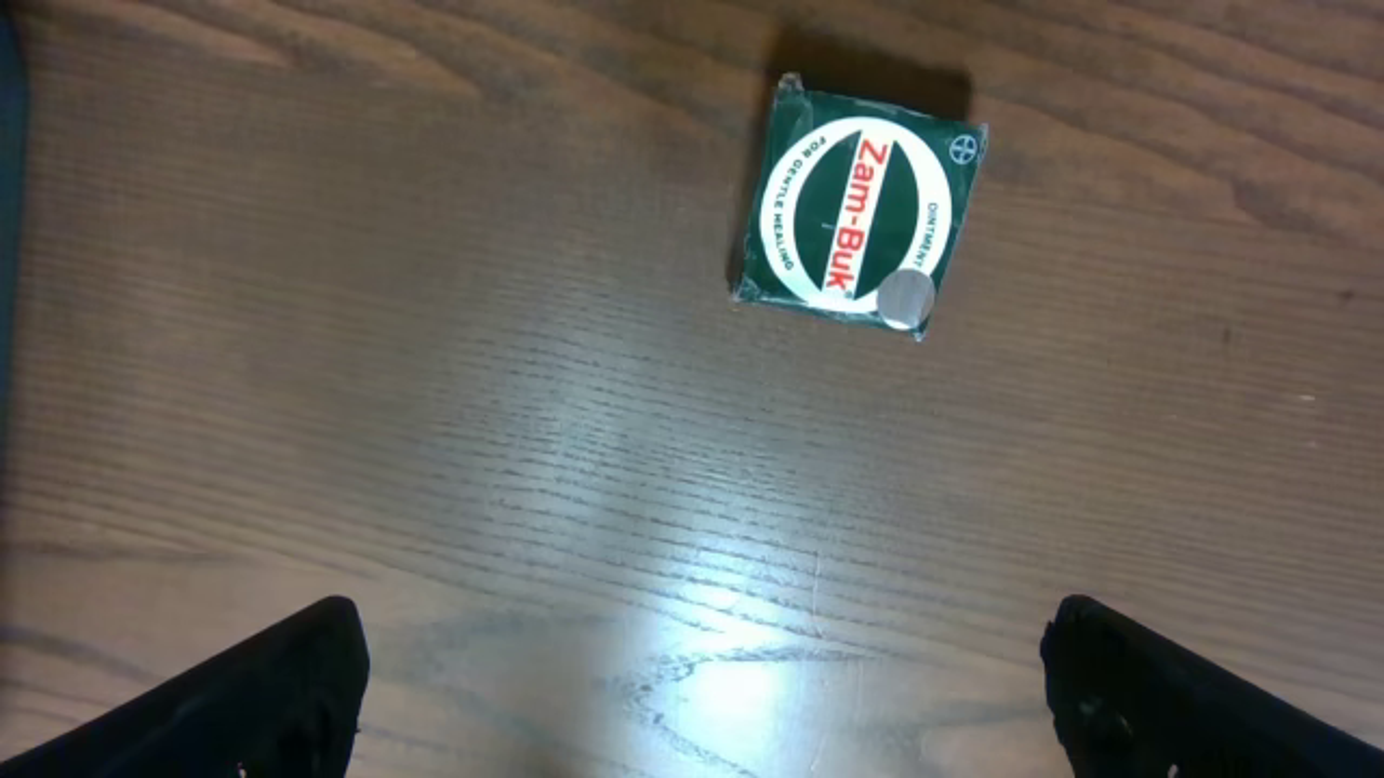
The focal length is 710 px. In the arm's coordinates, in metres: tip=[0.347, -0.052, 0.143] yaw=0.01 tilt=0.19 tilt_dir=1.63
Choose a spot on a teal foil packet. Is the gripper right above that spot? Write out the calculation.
Teal foil packet: at (868, 176)
Where the gripper would land: (702, 374)
Error right in the image ~ 0.046 m
Error up in the image ~ 0.066 m
Image right, in the arm's axes = (cos(yaw), sin(yaw)) = (cos(0.01), sin(0.01)) = (1.000, 0.010)
Image up, in the arm's axes = (-sin(yaw), cos(yaw)) = (-0.010, 1.000)
Move = error right * image right + error up * image up = 0.046 * (1.000, 0.010) + 0.066 * (-0.010, 1.000) = (0.045, 0.066) m
Target = tip + move = (0.347, -0.052) + (0.045, 0.066) = (0.392, 0.014) m
Length of the move = sqrt(0.045**2 + 0.066**2) = 0.080 m
Lined up (within 0.02 m)? 0.080 >= 0.02, so no
